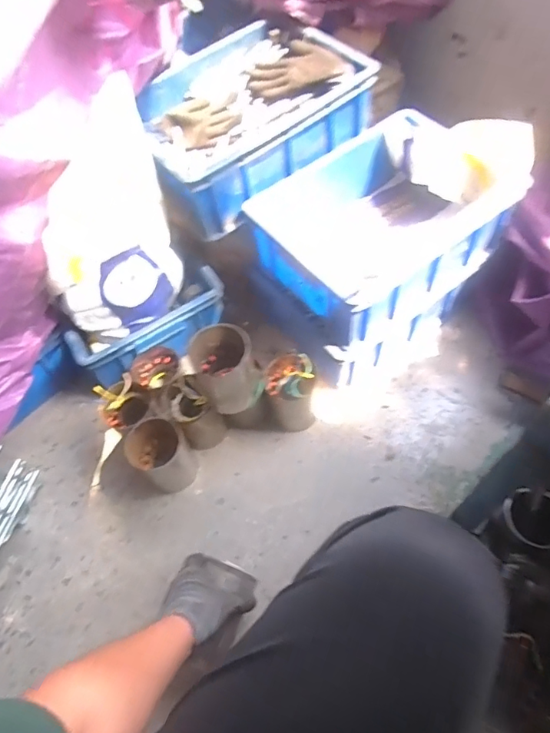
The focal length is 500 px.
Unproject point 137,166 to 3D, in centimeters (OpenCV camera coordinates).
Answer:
(-22.1, -32.3, 80.6)

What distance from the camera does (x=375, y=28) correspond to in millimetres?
1017

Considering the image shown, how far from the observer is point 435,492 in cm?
87.4

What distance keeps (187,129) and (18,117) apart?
1.074 ft

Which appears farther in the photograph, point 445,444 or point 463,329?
point 463,329

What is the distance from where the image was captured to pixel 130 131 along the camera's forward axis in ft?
2.571

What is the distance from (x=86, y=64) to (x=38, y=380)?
0.551 metres

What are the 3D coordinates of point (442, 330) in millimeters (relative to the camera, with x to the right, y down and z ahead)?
(345, -75, 1031)

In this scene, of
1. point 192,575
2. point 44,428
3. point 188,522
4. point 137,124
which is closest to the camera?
point 192,575

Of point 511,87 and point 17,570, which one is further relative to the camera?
point 511,87

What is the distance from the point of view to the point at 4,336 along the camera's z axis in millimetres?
789

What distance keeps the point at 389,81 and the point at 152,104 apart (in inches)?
20.89

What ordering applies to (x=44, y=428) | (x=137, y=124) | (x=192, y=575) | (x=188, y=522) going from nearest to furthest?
(x=192, y=575) < (x=137, y=124) < (x=188, y=522) < (x=44, y=428)

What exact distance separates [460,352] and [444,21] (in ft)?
2.358

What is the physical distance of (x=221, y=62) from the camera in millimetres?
955

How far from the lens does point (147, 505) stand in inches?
35.08

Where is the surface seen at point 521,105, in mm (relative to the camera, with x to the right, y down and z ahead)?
(532, -562, 1077)

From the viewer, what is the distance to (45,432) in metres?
0.974

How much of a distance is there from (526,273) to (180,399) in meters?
0.662

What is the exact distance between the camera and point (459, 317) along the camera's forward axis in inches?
39.91

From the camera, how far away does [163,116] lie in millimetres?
924

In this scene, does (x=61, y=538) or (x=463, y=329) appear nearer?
(x=61, y=538)

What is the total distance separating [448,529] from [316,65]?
81.5 cm
